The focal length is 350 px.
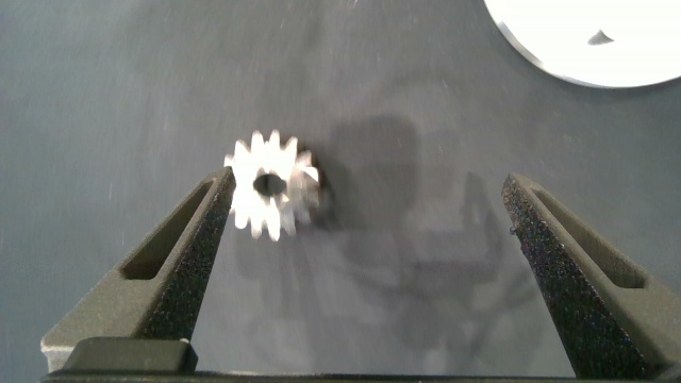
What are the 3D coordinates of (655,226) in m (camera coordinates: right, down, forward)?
(0.160, 0.018, 0.173)

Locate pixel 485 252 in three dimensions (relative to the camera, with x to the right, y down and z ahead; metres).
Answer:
(0.074, 0.031, 0.175)

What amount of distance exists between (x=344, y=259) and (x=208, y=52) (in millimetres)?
119

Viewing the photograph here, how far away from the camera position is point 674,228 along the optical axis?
0.569ft

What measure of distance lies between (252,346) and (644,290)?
0.168 meters

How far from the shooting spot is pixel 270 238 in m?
0.175

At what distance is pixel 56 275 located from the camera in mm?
178

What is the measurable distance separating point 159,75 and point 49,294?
0.129 meters

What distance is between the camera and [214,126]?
166mm

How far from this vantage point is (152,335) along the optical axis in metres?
0.068

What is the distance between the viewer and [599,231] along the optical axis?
174 mm

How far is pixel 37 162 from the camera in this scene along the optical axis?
0.554ft

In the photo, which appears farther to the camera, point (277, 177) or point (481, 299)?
point (481, 299)

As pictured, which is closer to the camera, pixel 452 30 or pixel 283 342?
pixel 452 30

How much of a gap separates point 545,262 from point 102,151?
192 millimetres

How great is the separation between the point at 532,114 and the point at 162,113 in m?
0.178

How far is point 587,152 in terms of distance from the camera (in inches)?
6.62

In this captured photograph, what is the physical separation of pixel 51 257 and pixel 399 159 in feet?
0.606

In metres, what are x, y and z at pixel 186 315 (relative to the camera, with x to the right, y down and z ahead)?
(-0.038, 0.031, 0.086)

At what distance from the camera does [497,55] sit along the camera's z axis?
16.1 centimetres
